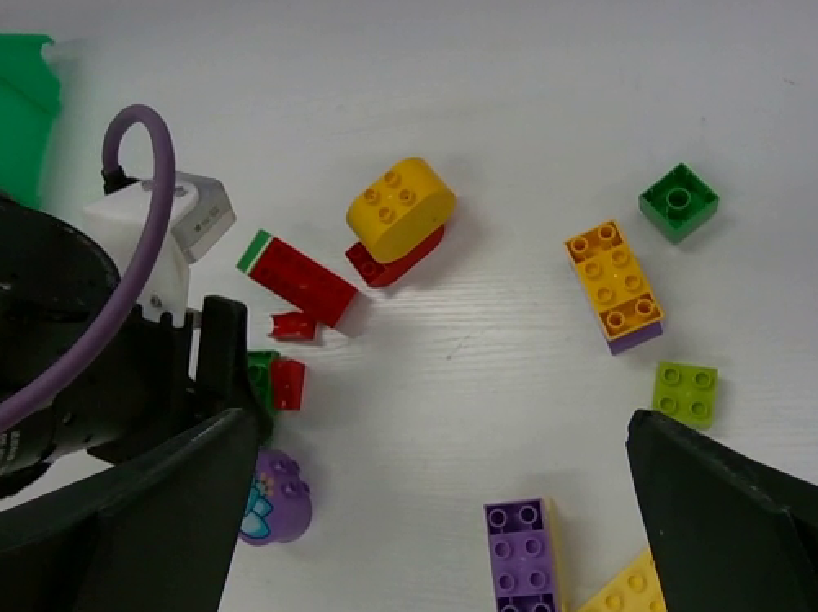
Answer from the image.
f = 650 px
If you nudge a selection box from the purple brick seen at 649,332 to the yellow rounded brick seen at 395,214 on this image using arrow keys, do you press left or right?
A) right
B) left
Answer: B
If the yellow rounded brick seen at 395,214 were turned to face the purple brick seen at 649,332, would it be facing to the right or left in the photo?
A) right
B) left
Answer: A
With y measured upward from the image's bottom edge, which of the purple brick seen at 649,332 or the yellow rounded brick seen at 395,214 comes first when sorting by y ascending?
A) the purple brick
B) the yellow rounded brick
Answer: A
